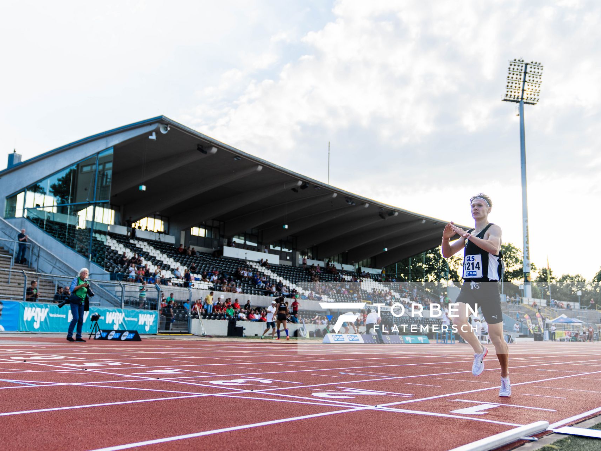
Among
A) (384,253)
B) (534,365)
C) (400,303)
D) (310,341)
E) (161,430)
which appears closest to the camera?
(161,430)

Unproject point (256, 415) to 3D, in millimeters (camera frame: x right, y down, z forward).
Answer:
(-327, 1426, 4225)

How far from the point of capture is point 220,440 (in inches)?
132

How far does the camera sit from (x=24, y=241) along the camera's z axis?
27.2 m

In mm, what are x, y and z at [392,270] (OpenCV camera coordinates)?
(10846, 5257, 66621)

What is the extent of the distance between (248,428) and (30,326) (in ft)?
54.6

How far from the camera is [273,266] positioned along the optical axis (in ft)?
156

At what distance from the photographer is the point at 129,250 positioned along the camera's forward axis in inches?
1292

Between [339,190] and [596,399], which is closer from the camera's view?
[596,399]

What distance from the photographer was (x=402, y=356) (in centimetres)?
1431

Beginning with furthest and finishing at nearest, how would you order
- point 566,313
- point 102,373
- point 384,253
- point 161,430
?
point 384,253 > point 566,313 > point 102,373 > point 161,430

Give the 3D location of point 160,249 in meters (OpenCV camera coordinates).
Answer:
(-9.28, 1.62, 37.39)

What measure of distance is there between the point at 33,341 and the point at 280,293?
21.7m

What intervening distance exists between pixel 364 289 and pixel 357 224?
19.8 meters

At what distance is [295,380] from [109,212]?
3002 centimetres

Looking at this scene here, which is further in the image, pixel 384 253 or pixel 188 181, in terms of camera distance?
pixel 384 253

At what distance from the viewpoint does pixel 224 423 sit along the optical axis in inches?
153

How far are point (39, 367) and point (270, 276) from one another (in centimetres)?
3632

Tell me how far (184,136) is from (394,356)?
1910 cm

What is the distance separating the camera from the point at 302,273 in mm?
48720

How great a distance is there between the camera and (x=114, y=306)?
2248 centimetres

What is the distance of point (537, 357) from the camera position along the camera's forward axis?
1577 cm

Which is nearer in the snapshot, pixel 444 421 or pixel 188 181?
pixel 444 421
